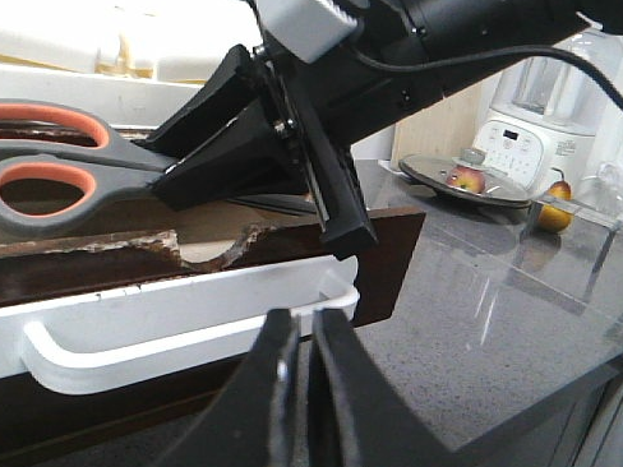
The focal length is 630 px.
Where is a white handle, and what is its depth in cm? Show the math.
Position in the image: (123, 337)
Opposite edges: (152, 284), (167, 373)
Size in pixels = sqrt((167 - 152)**2 + (373 - 284)**2) = 90 px
Physical size ~ 4.0 cm
Distance = focal length * physical size / size in pixels = 630 * 4.0 / 90 = 28.0 cm
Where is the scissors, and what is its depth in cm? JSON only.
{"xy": [111, 171], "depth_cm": 29.7}
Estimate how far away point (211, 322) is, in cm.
30.2
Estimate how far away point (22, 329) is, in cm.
23.9
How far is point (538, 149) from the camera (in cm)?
125.9
